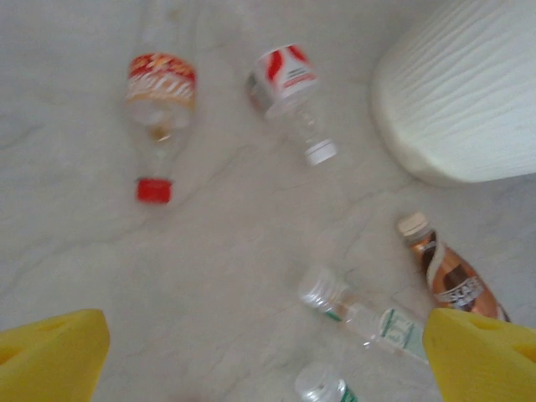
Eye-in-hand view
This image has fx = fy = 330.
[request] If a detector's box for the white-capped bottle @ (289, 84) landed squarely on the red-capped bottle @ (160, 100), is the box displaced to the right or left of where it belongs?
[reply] left
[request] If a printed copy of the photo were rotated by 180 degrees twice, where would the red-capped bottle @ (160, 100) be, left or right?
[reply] left
